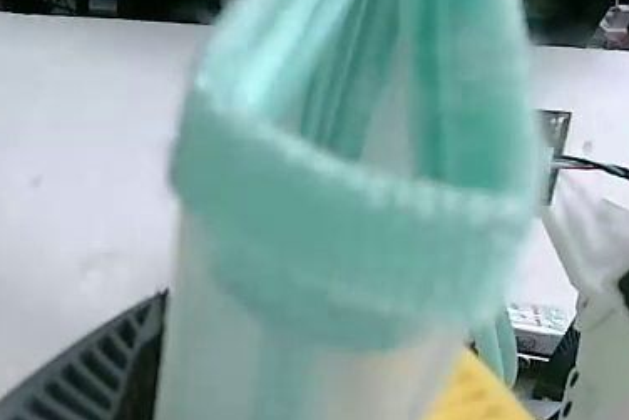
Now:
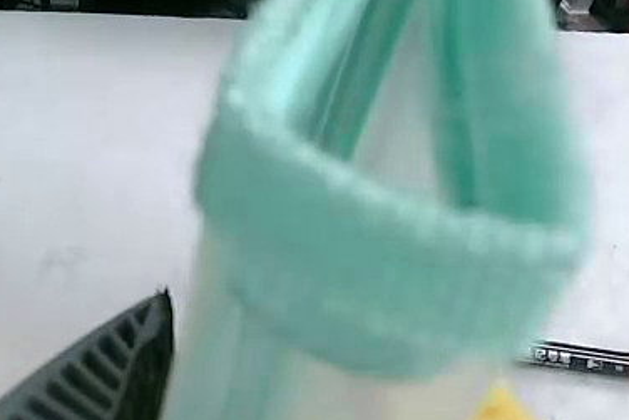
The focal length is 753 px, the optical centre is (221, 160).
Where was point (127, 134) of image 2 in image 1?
[165, 140]
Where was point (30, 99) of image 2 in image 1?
[70, 103]
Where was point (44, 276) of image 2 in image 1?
[81, 278]
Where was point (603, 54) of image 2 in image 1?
out of view
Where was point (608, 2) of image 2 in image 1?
out of view
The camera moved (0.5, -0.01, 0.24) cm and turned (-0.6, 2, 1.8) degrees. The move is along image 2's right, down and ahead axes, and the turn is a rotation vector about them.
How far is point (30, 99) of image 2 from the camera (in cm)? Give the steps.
In image 1: (70, 103)
Lens distortion: small
Without the rotation = (70, 103) rotated by (0.6, -2, -1.8) degrees = (40, 100)
Parallax in x = 40 - 30 = 10 px
Pixels from centre = 40 - 221 = -181 px
Depth = (focal length × move right - pixels from centre × move ahead) / parallax = (753 × 0.5 - (-181) × 0.24) / 10 = (376.5 - (-43.44)) / 10 = 419.94 / 10 = 42.0 cm
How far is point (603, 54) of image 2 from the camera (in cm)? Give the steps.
In image 1: out of view, so can't triangulate
Estimated depth ≈ 49.9 cm
